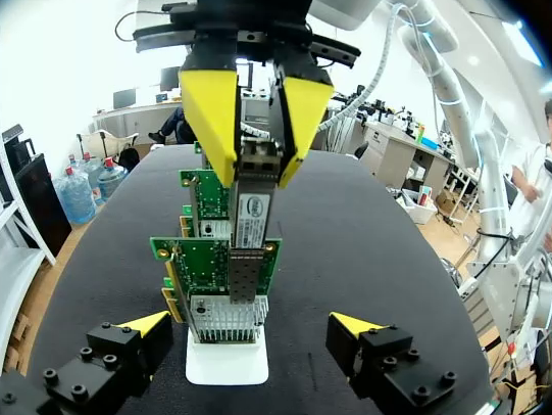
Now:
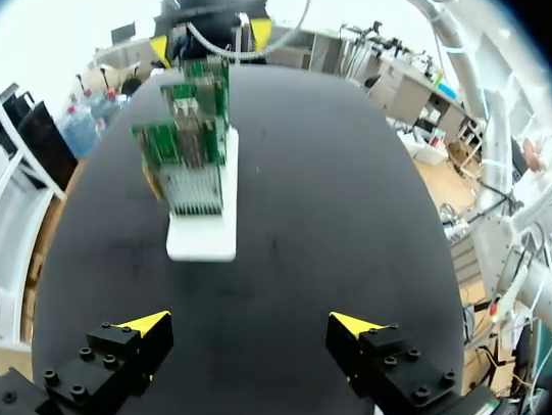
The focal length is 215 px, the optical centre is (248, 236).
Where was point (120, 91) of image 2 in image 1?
[118, 161]
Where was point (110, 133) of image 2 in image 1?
[108, 211]
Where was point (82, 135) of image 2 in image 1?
[77, 200]
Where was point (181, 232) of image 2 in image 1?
[202, 351]
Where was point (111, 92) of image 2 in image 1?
[109, 160]
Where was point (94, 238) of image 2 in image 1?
hidden
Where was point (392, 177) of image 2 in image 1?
[410, 257]
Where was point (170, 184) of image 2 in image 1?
[201, 310]
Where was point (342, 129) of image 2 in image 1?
[355, 212]
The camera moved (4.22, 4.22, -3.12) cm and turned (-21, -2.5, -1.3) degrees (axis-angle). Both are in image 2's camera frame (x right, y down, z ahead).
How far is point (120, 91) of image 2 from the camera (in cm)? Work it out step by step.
Match in image 1: (118, 161)
Lens distortion: too large to triangulate
Depth by eye ≈ 143.4 cm
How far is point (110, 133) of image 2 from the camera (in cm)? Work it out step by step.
Match in image 1: (108, 211)
Lens distortion: too large to triangulate
Depth by eye ≈ 35.0 cm
